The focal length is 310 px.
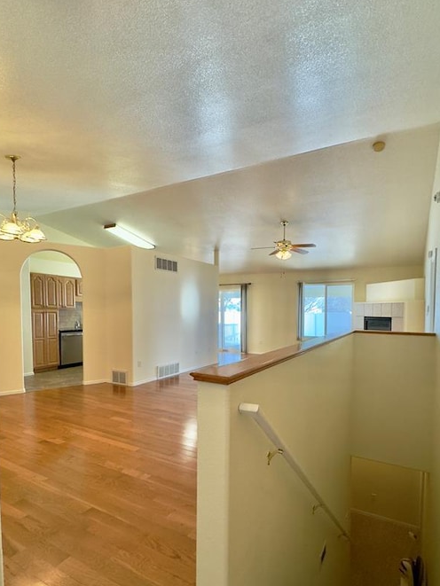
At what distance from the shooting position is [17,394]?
5275mm

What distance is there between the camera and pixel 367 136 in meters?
3.23

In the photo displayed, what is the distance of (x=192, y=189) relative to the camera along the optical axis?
5.44 m

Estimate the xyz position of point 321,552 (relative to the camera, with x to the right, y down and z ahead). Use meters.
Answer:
(1.06, 2.71, 2.88)

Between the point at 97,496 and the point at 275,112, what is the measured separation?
337cm

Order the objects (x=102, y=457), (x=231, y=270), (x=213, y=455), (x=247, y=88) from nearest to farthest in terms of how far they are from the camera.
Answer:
(x=213, y=455) < (x=247, y=88) < (x=102, y=457) < (x=231, y=270)

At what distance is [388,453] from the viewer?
360 cm

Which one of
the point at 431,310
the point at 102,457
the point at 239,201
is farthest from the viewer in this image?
the point at 239,201

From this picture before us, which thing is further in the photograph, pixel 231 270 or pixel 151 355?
pixel 231 270

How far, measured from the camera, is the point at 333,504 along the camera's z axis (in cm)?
339

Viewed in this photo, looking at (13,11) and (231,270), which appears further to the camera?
(231,270)

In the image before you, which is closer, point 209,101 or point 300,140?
point 209,101

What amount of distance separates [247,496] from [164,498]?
1163 mm

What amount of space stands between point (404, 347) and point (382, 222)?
3269 millimetres

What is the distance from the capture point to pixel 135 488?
7.91 ft

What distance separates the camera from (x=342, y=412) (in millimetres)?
3550

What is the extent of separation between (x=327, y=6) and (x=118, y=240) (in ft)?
24.7

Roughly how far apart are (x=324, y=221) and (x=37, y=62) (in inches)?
197

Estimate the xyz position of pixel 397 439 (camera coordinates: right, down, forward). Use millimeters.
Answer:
(2226, 1834, 3543)

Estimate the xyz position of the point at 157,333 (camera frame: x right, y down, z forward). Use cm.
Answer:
(-128, 90, 658)

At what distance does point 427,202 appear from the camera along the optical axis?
16.4 feet

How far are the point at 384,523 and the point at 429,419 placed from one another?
3.00 metres

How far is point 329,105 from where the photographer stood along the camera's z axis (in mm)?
2601
